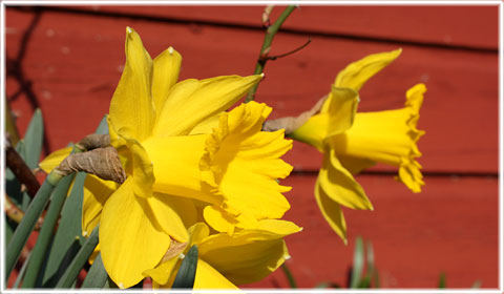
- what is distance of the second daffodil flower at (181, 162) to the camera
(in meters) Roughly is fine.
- ~0.27 meters
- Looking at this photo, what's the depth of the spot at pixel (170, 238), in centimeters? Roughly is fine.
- ~27 centimeters
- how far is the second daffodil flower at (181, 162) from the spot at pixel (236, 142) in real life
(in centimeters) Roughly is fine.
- ~2 centimeters
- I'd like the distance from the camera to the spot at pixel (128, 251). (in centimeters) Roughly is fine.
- ~26 centimeters
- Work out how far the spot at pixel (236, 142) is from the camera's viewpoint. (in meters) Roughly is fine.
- ~0.27 meters
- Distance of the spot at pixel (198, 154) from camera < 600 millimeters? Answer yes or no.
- yes
